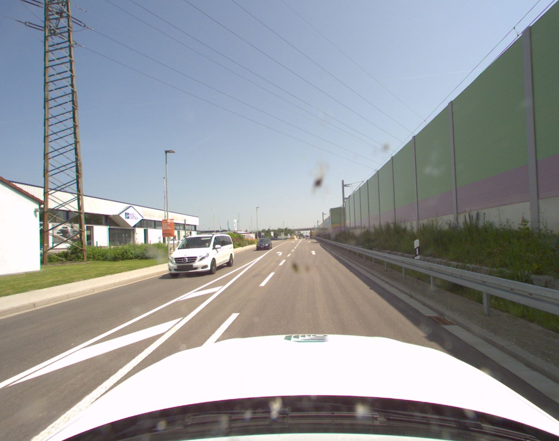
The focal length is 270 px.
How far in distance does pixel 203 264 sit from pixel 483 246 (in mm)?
10789

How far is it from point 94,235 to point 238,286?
3676 cm

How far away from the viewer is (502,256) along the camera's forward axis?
6.31 metres

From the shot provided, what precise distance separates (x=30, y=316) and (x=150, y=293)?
253 centimetres

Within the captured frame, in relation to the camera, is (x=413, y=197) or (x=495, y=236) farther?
(x=413, y=197)

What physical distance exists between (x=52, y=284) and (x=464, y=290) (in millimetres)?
14023

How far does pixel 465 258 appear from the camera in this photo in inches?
302

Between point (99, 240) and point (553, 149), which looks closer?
point (553, 149)

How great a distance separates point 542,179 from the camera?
6315 millimetres

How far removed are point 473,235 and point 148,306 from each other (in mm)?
9400

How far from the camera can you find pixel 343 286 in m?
7.85

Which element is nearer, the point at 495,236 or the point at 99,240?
the point at 495,236

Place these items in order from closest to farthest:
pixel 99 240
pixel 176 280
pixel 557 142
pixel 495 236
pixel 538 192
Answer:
pixel 557 142 < pixel 538 192 < pixel 495 236 < pixel 176 280 < pixel 99 240

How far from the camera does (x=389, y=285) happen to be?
7.81 metres

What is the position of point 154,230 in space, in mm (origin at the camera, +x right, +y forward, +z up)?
(-22722, 51331, -1943)

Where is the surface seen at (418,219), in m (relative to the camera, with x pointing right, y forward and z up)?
(7.59, 13.86, 0.06)

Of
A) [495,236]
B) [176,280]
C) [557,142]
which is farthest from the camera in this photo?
[176,280]

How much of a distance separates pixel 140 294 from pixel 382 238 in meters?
14.1

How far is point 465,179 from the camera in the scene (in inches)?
376

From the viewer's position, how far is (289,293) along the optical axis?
7.13 metres

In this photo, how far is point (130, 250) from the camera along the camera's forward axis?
77.5 ft

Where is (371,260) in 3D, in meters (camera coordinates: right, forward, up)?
(5.40, 15.05, -2.31)

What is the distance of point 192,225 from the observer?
67394 millimetres
